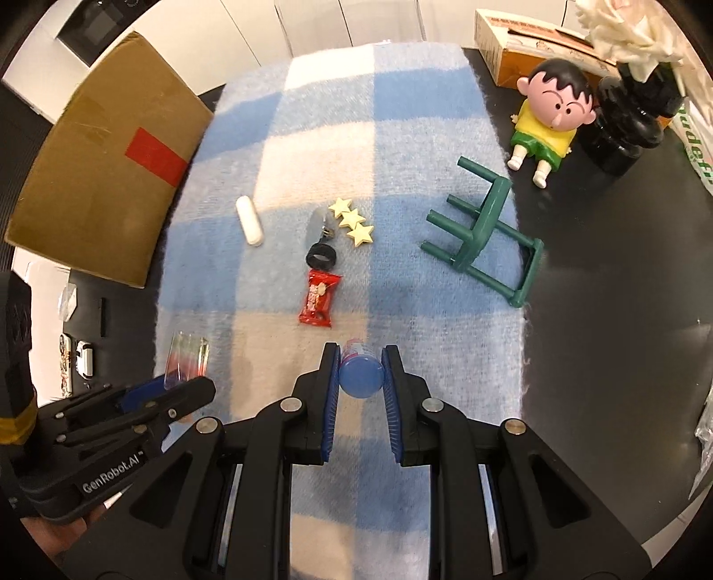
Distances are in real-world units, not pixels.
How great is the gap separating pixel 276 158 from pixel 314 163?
0.050 meters

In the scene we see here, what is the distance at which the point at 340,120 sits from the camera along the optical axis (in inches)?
10.72

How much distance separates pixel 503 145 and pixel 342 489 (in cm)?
36.4

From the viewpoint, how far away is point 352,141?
262 millimetres

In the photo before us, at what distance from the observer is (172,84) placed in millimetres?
234

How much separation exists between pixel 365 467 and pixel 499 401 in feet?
0.403

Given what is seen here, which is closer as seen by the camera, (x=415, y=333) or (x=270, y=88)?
(x=415, y=333)

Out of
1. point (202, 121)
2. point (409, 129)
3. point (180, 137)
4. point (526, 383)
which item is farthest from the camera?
point (202, 121)

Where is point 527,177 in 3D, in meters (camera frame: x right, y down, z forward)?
(0.166, -0.103, 0.218)

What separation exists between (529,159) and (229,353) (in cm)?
35.8

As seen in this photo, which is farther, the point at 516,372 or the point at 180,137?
the point at 180,137

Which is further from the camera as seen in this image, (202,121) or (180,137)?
(202,121)

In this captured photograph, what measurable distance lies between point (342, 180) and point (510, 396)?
245 mm

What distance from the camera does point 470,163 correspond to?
0.547ft

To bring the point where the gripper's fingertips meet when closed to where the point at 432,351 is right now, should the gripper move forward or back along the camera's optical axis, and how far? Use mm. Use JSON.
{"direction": "forward", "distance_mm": 75}

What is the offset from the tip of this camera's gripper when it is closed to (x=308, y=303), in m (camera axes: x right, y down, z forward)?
(-0.041, -0.020, 0.090)

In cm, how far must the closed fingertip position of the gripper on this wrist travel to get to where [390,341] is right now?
8.7

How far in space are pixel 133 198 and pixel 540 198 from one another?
45.3cm

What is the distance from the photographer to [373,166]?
249mm

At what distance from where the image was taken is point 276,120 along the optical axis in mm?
294

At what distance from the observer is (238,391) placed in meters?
0.229

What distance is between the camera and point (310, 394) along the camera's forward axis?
0.276 ft

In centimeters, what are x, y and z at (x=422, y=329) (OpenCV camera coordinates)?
(5.1, 3.6, 20.9)

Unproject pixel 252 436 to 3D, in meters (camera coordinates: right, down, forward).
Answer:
(-0.027, 0.040, 0.059)

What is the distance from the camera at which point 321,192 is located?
0.254 meters

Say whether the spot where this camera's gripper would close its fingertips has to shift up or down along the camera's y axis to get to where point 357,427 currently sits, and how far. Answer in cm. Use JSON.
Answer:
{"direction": "down", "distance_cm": 8.1}

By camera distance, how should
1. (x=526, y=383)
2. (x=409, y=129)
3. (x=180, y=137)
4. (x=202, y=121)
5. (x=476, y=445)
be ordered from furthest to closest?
1. (x=202, y=121)
2. (x=180, y=137)
3. (x=409, y=129)
4. (x=526, y=383)
5. (x=476, y=445)
